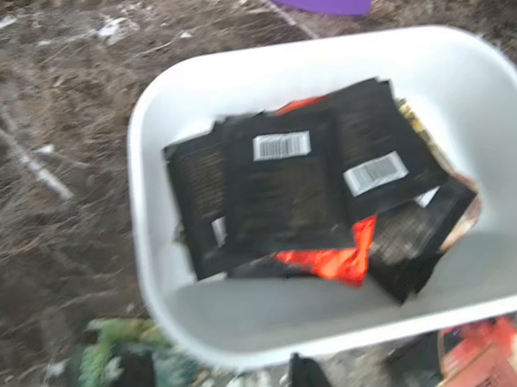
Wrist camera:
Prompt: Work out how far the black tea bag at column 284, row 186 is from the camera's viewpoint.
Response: Approximately 22.9 cm.

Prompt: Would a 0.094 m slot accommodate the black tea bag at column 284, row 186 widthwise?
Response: Yes.

